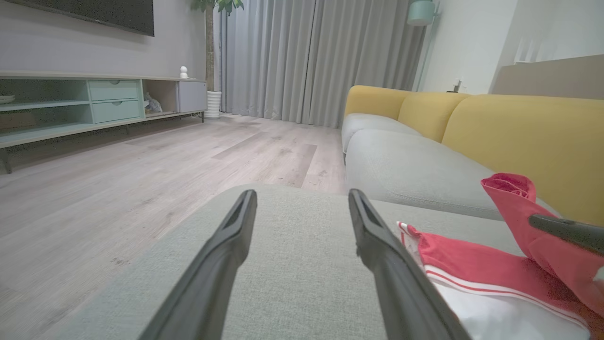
So how far away from us is the spot at (x=415, y=176) in this picture?
~2.3 ft

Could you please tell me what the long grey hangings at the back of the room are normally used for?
Covering a window and blocking light

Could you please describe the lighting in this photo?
The room is brightly and evenly lit, with soft shadows.

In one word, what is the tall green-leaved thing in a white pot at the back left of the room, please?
Plant

